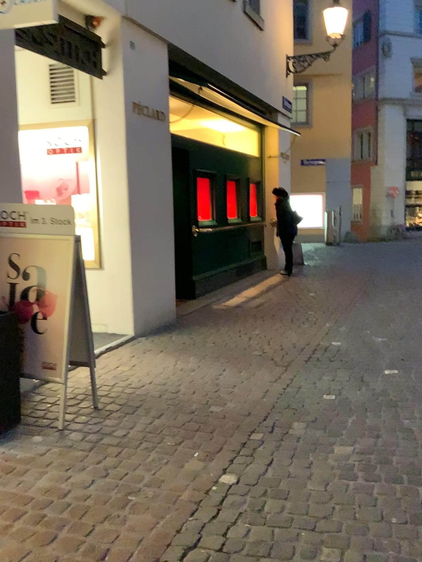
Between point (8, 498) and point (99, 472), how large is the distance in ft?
1.42

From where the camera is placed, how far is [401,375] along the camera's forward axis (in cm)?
402

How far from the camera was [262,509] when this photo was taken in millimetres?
2439

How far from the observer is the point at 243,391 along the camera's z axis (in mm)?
3941

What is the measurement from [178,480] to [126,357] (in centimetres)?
208

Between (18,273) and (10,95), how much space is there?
3.93ft

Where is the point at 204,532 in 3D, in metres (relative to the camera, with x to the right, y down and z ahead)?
(-0.02, 1.02, 2.31)

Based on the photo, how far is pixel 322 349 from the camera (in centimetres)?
484

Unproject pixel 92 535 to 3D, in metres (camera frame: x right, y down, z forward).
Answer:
(-0.48, 1.03, 2.32)

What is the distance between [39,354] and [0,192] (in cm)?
112

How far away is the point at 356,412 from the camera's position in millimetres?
3409

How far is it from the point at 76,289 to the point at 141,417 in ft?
2.97

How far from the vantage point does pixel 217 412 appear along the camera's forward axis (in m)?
3.56

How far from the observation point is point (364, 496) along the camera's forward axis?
8.05 ft

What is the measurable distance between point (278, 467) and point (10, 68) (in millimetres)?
2967

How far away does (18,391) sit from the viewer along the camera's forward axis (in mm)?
3575

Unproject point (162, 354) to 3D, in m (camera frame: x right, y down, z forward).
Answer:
(-0.41, 0.63, 4.81)

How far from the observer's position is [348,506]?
239 centimetres
